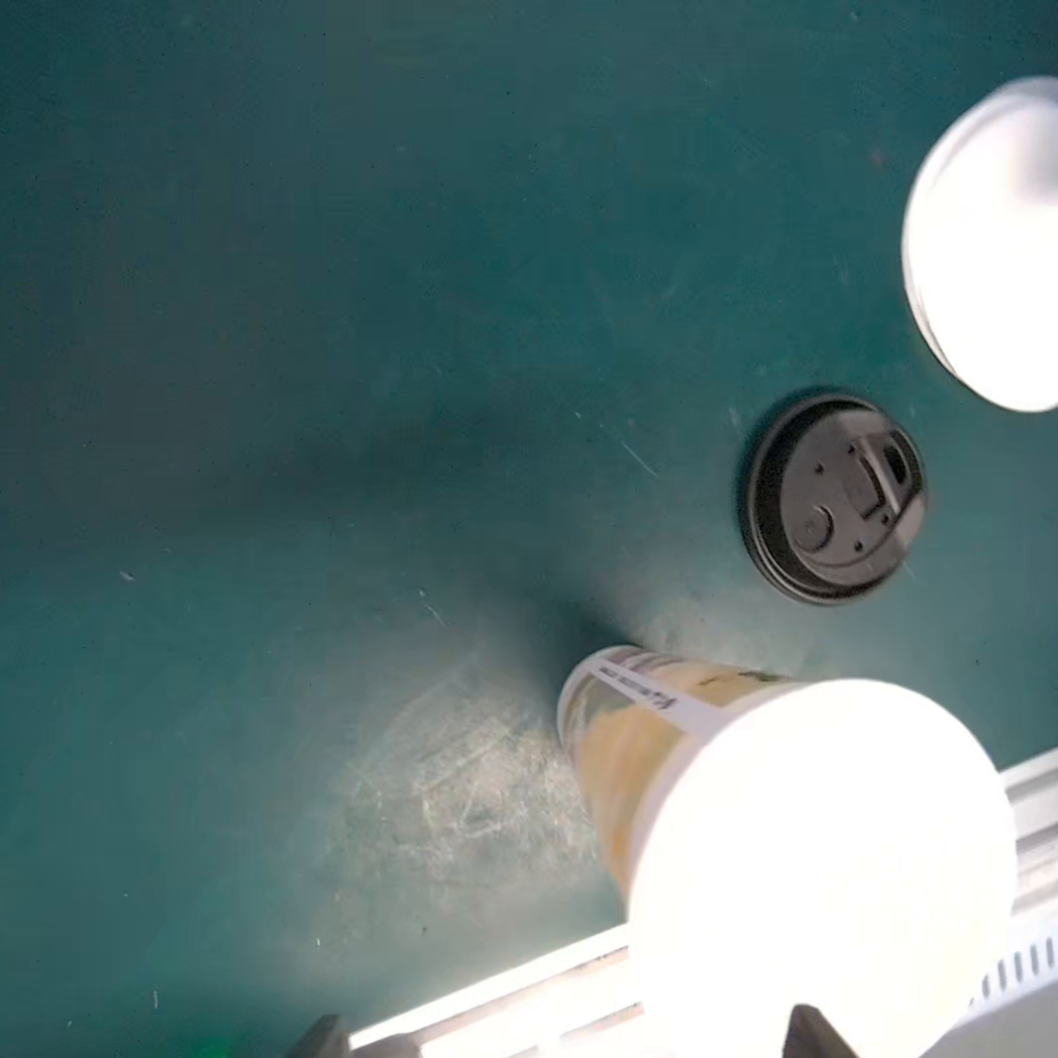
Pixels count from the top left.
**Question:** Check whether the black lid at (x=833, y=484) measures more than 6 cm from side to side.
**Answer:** yes

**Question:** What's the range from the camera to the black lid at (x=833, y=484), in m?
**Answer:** roughly 0.298 m

